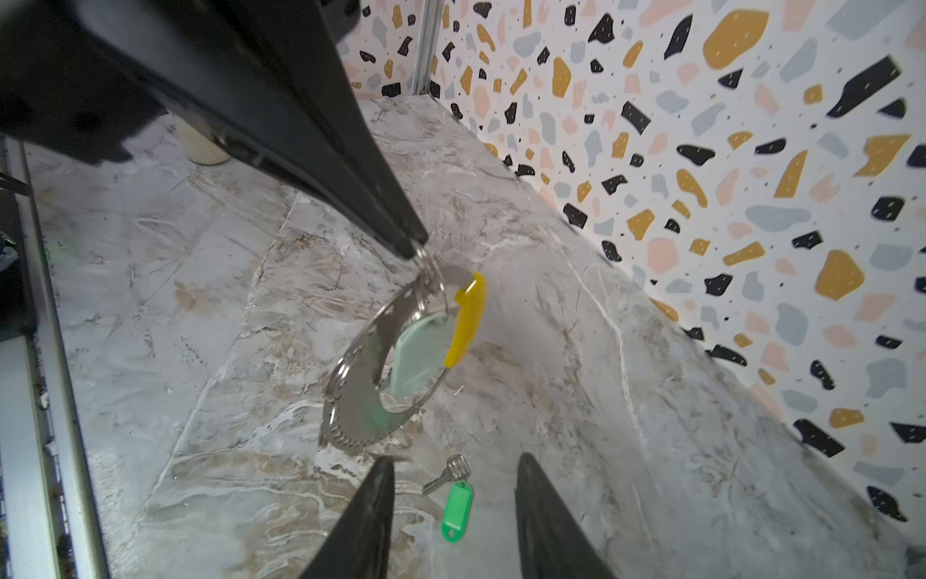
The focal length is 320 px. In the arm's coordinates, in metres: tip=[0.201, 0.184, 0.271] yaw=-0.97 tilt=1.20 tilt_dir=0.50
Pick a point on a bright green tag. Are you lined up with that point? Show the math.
Bright green tag: at (456, 505)
Spot straight below the gripper: (378, 550)
Gap right in the image ≈ 0.069 m
Gap up in the image ≈ 0.032 m
Image right, in the arm's axes = (cos(yaw), sin(yaw)) = (cos(-0.97), sin(-0.97)) = (0.565, -0.825)
Image up, in the arm's axes = (-sin(yaw), cos(yaw)) = (0.825, 0.565)
Move = gap right * image right + gap up * image up = 0.069 * (0.565, -0.825) + 0.032 * (0.825, 0.565) = (0.065, -0.039) m
Goal = tip + move = (0.201, 0.184) + (0.065, -0.039) = (0.266, 0.145) m
Distance to move = sqrt(0.065^2 + (-0.039)^2) = 0.076 m
Lined up (within 0.02 m)? 0.076 >= 0.02, so no
